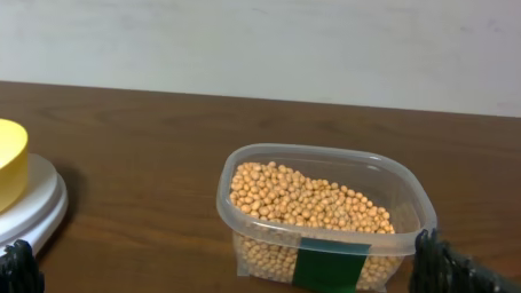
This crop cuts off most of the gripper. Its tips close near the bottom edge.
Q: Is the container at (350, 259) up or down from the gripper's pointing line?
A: Down.
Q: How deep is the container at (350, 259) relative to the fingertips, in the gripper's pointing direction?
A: 5.0 in.
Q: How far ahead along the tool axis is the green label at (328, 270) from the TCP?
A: 5.2 in.
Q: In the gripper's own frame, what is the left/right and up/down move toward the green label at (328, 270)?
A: 3.0 in to the right / 4.7 in down.
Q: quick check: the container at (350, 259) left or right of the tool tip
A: Right.
